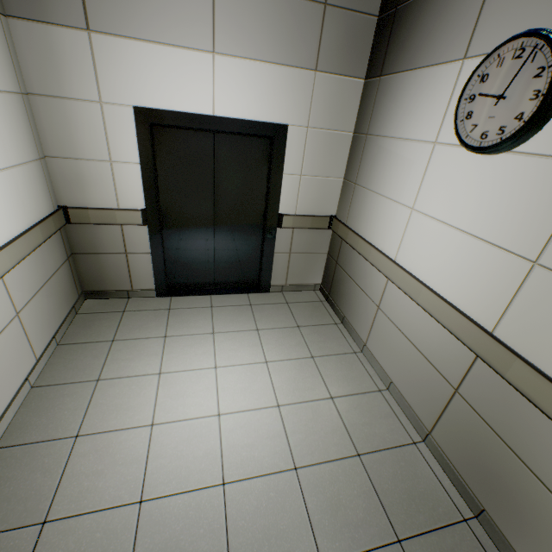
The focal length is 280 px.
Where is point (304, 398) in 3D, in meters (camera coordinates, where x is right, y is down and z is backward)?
(0.26, 1.10, -2.46)

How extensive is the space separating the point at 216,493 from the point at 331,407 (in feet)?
3.63

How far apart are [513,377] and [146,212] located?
3357 millimetres

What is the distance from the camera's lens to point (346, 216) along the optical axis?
3348 mm

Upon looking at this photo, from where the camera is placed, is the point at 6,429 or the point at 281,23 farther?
the point at 281,23

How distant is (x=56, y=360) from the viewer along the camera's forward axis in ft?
8.32

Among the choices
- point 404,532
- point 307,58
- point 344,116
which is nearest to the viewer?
point 404,532

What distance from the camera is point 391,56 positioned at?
250 centimetres

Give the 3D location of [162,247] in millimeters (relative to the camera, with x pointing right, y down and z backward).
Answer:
(-1340, -341, -3260)

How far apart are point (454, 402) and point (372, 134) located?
250 cm

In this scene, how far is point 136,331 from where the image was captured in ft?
9.76

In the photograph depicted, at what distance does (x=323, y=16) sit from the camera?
101 inches

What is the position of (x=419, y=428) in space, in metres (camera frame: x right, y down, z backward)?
(1.18, 1.25, -2.26)

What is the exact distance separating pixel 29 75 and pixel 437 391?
13.7 ft

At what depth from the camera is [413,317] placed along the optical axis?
2.32m

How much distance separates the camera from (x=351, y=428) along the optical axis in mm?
2262

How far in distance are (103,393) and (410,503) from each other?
7.98 feet

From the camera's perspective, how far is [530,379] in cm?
145

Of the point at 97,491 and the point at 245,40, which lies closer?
the point at 97,491

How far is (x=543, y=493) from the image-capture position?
145 centimetres

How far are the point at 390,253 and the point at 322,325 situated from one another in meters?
1.27

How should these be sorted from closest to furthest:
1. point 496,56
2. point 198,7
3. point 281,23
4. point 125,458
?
point 496,56, point 125,458, point 198,7, point 281,23

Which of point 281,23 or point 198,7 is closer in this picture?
point 198,7
